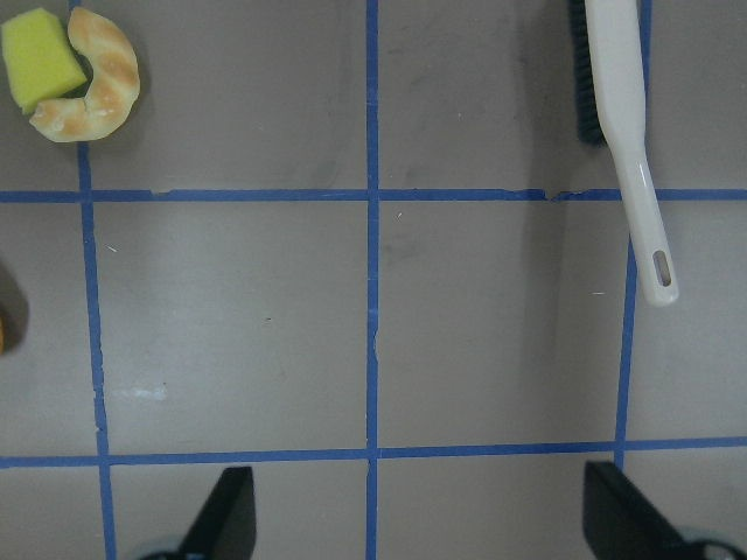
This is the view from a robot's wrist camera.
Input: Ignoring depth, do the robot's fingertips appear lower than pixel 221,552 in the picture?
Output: No.
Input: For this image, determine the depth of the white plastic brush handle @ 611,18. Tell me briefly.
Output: Roughly 418 mm from the viewpoint.
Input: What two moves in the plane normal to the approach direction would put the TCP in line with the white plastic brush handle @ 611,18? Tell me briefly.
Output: 170 mm right and 238 mm up, then it's aligned.
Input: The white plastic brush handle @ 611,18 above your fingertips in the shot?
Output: Yes.
